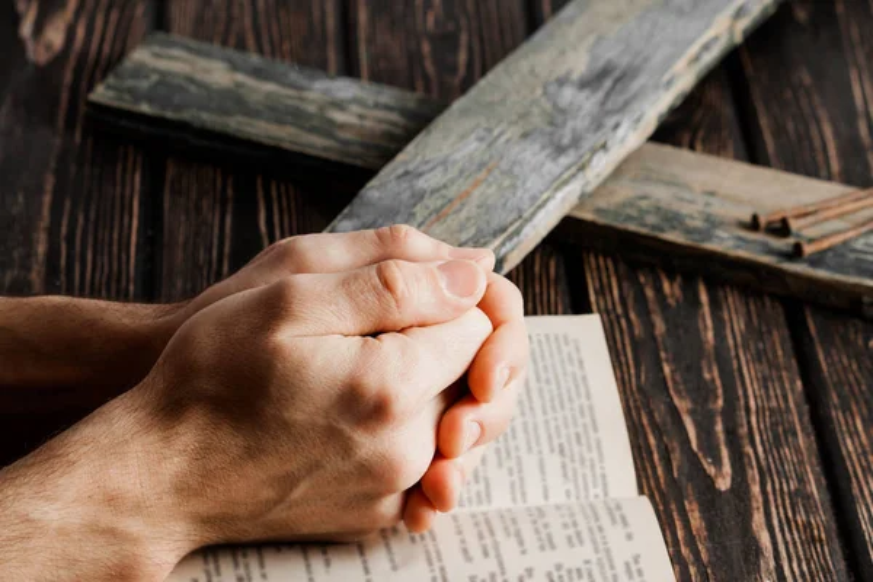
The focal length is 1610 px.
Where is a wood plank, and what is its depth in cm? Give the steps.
Location: (256, 106)
Endpoints: (102, 83), (422, 127)
Apparent size = sqrt((422 - 102)**2 + (127 - 83)**2) = 323 px
Real size ~ 18.0 cm
Distance = focal length * real size / apparent size = 1610 * 18.0 / 323 = 89.7 cm
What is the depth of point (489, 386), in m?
0.680
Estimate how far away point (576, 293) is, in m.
0.839
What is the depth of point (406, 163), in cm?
82.3
